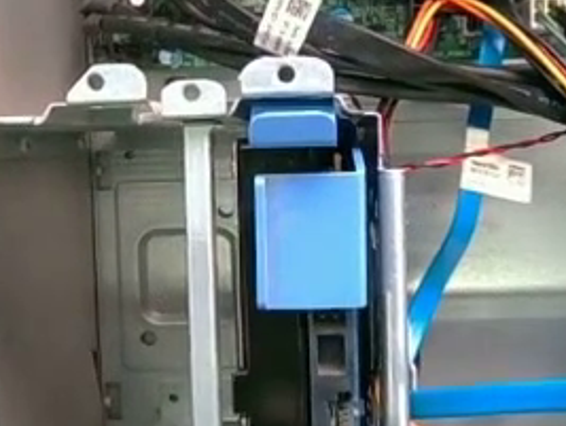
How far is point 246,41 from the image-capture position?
9.29 inches

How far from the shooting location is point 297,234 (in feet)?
0.526

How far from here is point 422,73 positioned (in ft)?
0.757

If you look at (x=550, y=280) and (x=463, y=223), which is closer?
(x=463, y=223)

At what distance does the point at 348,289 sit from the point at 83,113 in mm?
64

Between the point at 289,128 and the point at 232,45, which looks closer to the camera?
the point at 289,128

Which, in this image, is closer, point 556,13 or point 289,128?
point 289,128

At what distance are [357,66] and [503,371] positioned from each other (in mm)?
148

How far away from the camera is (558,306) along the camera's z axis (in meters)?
0.317

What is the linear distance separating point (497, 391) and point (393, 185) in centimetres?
7.1

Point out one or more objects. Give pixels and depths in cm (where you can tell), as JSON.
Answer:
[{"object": "blue data cable", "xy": [539, 397]}, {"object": "disk", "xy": [310, 234], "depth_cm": 16.0}, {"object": "silver drive cage", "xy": [138, 249], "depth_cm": 31.8}]

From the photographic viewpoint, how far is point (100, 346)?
0.319 m

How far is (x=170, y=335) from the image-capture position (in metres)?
0.320

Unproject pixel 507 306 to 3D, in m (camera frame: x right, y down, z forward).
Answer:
(0.085, 0.035, 0.318)

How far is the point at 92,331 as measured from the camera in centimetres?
30.6

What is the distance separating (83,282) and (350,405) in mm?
157

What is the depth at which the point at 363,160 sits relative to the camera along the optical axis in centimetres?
16.6

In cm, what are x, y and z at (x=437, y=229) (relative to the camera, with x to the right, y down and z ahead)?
(5.8, 0.6, 31.6)
